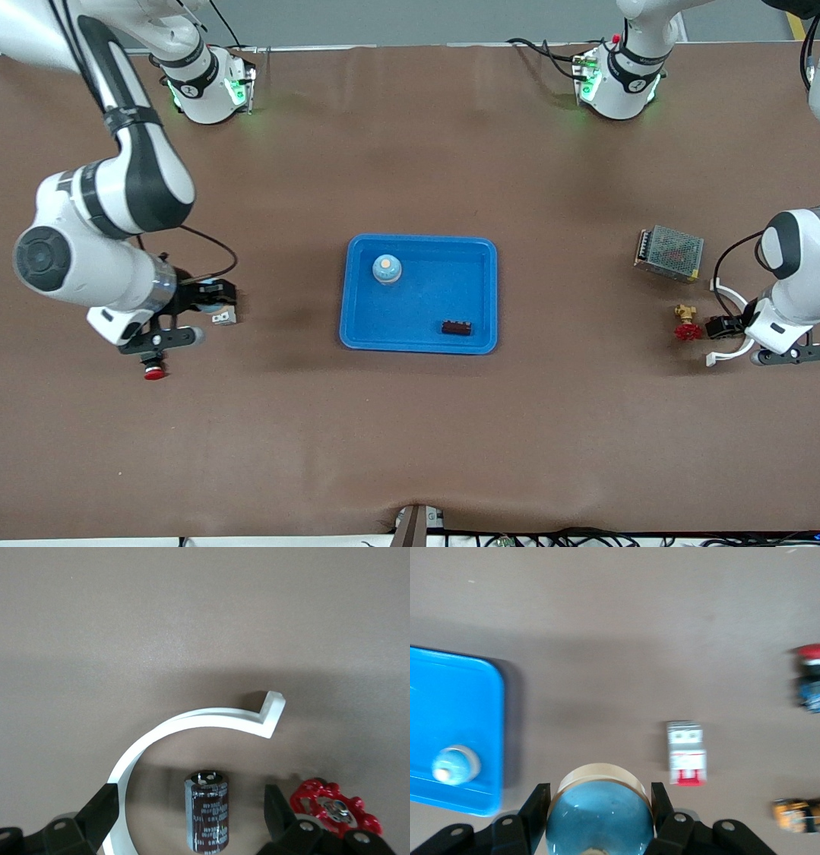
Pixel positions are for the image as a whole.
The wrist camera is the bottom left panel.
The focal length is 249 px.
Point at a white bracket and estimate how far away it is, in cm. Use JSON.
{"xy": [192, 724], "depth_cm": 15.6}
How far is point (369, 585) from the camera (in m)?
0.16
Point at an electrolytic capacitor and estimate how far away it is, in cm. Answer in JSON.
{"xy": [207, 810], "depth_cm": 15.7}
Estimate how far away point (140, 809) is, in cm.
19.2
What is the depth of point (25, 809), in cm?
20.2
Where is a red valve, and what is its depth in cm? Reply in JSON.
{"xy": [332, 807], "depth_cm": 14.6}
